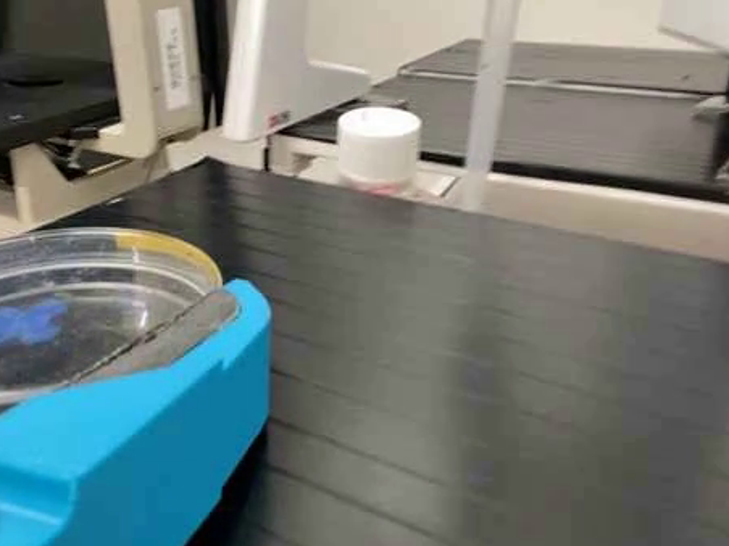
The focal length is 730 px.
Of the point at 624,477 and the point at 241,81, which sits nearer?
the point at 624,477

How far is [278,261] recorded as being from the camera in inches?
11.52

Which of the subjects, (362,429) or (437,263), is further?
(437,263)

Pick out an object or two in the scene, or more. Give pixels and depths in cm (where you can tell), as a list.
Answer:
- blue cross [15, 324]
- white-capped bottle [376, 150]: 35.4 cm

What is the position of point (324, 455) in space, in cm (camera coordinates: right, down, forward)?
(-1.0, 4.7, 19.0)

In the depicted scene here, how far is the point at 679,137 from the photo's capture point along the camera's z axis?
46.9 centimetres

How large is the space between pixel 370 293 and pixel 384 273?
0.062 feet

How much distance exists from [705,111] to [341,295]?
1.291ft

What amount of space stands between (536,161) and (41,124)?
28.1cm

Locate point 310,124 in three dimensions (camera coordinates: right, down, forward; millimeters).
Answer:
(-36, -99, 476)

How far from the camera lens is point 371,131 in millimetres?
353

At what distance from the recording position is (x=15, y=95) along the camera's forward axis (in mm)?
457

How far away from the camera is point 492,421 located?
0.20 meters

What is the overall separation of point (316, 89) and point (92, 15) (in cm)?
93.4

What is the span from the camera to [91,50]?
49.23 inches

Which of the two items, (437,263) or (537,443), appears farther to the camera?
(437,263)

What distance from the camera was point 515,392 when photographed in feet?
0.71

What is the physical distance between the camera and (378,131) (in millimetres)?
353
